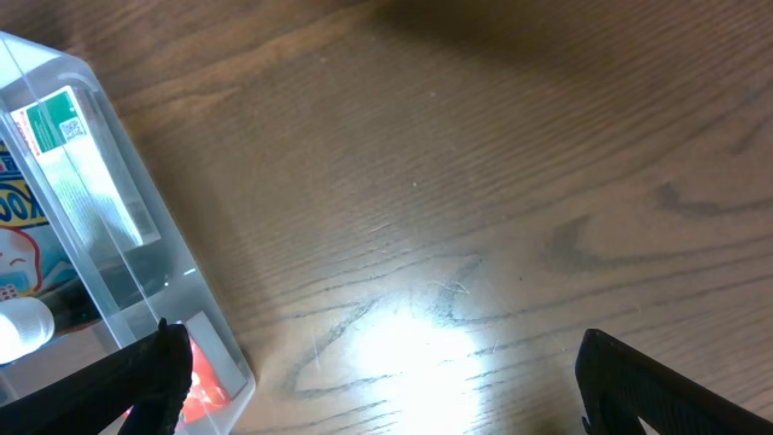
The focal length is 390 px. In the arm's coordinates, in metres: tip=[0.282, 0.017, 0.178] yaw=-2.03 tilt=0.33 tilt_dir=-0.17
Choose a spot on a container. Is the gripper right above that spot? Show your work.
Container: at (63, 133)
Going straight down, the gripper lands at: (409, 235)
Error right in the picture ≈ -0.239 m
Error up in the picture ≈ 0.070 m
Picture right, in the arm's axes = (cos(yaw), sin(yaw)) = (cos(-2.03), sin(-2.03)) = (-0.443, -0.896)
Picture up, in the arm's axes = (-sin(yaw), cos(yaw)) = (0.896, -0.443)
Move = error right × picture right + error up × picture up = -0.239 × (-0.443, -0.896) + 0.070 × (0.896, -0.443) = (0.169, 0.183) m
New position = tip + move = (0.282, 0.017) + (0.169, 0.183) = (0.451, 0.200) m
Length of the move = √(0.169² + 0.183²) = 0.249 m
Lined up (within 0.02 m)? 0.249 ≥ 0.02, so no
